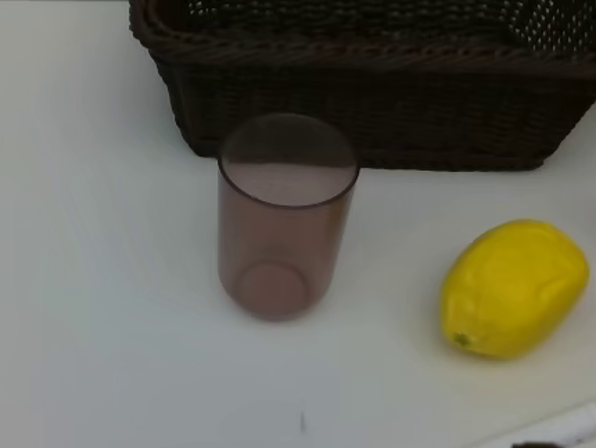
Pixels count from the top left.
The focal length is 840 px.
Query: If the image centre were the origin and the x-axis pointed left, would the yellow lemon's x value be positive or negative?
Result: negative
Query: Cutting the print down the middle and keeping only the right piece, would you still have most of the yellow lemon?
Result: yes
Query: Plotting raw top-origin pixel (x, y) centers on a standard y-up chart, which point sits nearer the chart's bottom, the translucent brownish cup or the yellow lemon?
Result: the translucent brownish cup
